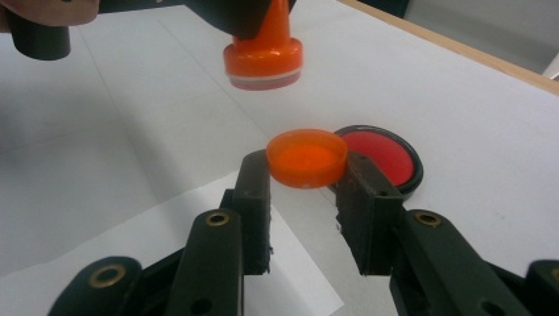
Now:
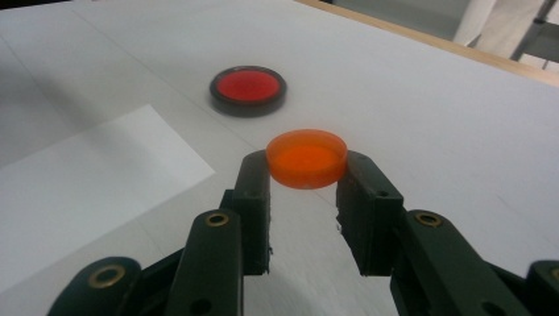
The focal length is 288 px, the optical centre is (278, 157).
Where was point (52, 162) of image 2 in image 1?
[131, 247]
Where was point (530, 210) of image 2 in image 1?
out of view
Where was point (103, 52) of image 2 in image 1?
[189, 78]
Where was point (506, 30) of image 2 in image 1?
out of view
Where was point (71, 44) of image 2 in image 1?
[156, 64]
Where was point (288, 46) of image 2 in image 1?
[403, 94]
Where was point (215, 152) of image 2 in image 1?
[337, 262]
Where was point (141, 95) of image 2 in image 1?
[235, 149]
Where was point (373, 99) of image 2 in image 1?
[537, 195]
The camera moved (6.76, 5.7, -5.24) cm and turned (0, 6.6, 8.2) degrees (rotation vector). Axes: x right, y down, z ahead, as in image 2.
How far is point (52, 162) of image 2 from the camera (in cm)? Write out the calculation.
Match in image 1: (131, 247)
Lens distortion: small
With the camera's turn undone = (131, 247) rotated by (0, -6.6, -8.2) degrees = (102, 277)
Disparity in y = 277 - 162 = 115 px
Pixels from centre = 277 - 157 = 120 px
Depth = (focal length · move down - pixels from centre · move ahead) / disparity = (288 · 5.7 - 120 · (-5.24)) / 115 = (1641.6 - (-628.8)) / 115 = 2270.4 / 115 = 19.7 cm
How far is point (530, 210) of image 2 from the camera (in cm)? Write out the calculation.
Match in image 1: out of view, so can't triangulate
Estimated depth ≈ 18.1 cm
